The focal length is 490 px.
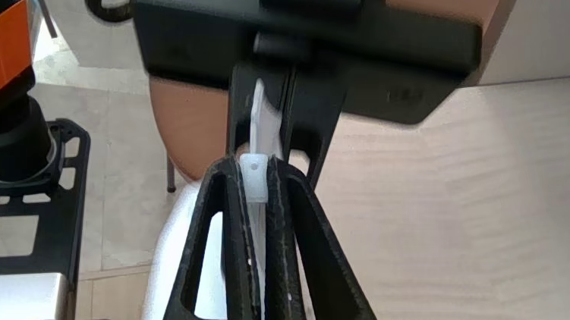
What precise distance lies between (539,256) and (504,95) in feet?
0.51

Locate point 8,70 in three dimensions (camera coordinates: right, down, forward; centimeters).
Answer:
(-27.8, -9.2, 46.6)

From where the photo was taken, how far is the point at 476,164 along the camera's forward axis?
0.38m

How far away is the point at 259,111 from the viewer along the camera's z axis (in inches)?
6.31

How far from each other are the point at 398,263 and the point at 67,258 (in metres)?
0.35

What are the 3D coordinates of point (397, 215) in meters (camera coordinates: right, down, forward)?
(0.075, 0.039, 0.349)

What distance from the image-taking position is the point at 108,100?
168.8 centimetres

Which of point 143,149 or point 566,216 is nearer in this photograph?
point 566,216

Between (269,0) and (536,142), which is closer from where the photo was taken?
(269,0)

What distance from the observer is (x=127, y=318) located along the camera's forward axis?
111.0 centimetres

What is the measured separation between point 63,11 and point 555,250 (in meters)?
2.21

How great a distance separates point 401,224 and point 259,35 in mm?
217

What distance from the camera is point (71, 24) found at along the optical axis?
2.01 m

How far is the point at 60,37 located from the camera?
6.334ft

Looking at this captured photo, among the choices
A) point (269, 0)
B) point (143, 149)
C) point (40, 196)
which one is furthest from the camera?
point (143, 149)

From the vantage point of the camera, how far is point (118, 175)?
1438 millimetres

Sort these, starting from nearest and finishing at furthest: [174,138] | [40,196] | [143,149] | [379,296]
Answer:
1. [379,296]
2. [40,196]
3. [174,138]
4. [143,149]

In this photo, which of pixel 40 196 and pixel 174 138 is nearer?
pixel 40 196

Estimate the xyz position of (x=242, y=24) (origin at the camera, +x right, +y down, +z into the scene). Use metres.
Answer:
(-0.014, -0.044, 0.161)

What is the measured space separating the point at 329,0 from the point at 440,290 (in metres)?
0.22

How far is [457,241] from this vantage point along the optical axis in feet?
1.11

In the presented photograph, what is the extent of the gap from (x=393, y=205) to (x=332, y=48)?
20.8 cm

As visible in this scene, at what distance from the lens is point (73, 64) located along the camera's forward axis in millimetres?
1832
